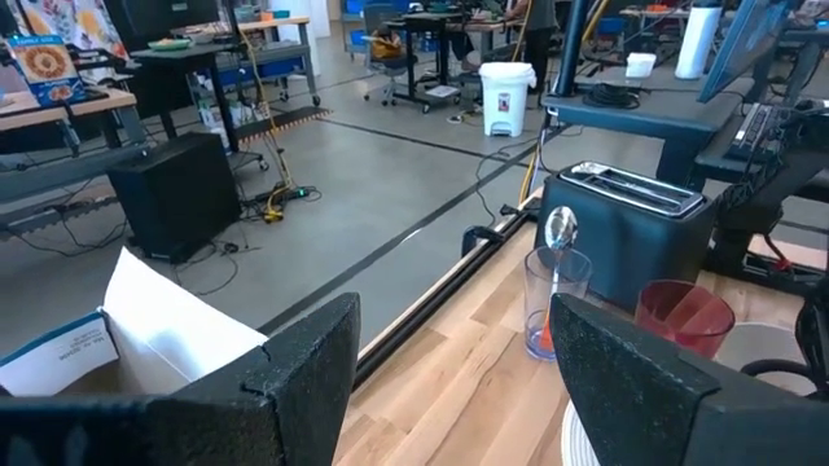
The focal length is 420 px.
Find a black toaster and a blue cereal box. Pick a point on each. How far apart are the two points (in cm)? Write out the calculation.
Black toaster: at (645, 219), depth: about 58.7 cm
Blue cereal box: at (42, 53), depth: about 197.7 cm
Gap across the image: about 227.3 cm
Depth gap = 197.7 - 58.7 = 139.0 cm
Total distance = sqrt(gap across the image^2 + depth gap^2) = sqrt(227.3^2 + 139.0^2) = 266.4 cm
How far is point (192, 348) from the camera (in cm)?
21.6
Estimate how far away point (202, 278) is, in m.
2.185
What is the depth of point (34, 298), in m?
2.107
